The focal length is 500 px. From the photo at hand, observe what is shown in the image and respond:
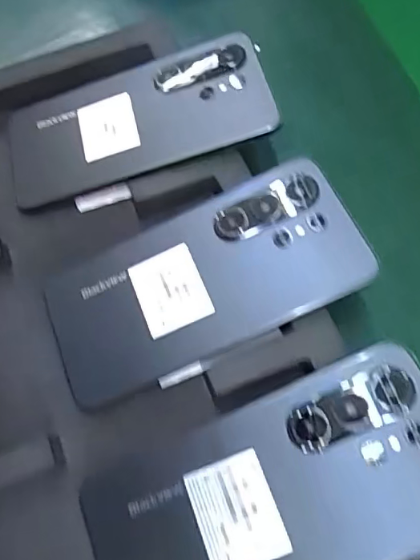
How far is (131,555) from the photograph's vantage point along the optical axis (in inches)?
9.38

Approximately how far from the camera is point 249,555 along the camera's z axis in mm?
232

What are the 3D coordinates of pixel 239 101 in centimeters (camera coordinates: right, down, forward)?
(1.6, -10.9, 28.9)

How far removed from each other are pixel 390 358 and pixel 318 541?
0.08 m

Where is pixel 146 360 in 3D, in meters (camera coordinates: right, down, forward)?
(-0.034, 0.038, 0.261)

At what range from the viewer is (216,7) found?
0.41 m

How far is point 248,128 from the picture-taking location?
0.924ft

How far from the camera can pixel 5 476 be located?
0.24 metres

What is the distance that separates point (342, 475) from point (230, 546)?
5.8 cm

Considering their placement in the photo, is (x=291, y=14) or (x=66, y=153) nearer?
(x=66, y=153)

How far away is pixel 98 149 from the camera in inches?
11.60

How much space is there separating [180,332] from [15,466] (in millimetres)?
99

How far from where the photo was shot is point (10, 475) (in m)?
0.24

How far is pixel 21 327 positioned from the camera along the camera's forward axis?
0.28m

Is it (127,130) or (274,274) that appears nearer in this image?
(274,274)

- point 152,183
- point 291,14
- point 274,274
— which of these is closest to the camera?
point 274,274

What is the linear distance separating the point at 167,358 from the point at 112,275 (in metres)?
0.06

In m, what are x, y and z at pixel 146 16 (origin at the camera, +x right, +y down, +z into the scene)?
(-0.058, -0.237, 0.414)

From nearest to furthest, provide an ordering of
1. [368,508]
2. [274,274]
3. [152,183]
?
[368,508]
[274,274]
[152,183]

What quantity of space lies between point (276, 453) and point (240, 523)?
0.03 m

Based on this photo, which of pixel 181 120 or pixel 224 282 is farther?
pixel 181 120

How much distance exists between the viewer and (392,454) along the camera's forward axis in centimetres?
23.4

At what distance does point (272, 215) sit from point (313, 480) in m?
0.13
